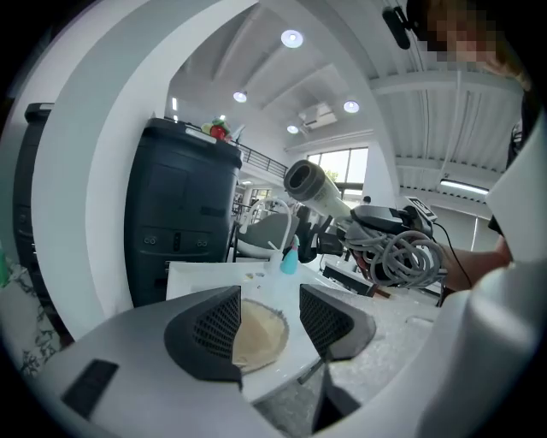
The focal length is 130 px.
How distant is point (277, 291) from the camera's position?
514mm

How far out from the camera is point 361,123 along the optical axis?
3.629 metres

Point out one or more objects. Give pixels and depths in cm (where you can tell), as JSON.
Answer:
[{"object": "bag", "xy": [258, 335]}, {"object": "dryer", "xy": [313, 187], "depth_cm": 19.4}]

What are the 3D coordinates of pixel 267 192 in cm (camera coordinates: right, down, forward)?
(-16.2, -150.1, 704.9)

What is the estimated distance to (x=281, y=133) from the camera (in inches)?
246.54

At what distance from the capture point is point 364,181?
4033 mm

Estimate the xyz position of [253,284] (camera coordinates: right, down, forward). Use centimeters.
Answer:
(-7.4, 27.4, 51.0)

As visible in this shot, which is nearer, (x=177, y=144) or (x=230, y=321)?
(x=230, y=321)

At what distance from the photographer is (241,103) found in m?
4.474

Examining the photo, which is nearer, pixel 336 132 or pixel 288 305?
pixel 288 305

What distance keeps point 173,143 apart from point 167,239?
0.418 m

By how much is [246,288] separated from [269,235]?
0.428 meters

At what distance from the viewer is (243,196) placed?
6849mm

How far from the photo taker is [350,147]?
15.824 feet

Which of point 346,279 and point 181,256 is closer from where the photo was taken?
point 181,256

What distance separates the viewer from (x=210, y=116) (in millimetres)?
4522

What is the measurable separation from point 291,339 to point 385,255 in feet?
1.091

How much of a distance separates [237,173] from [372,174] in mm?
5093
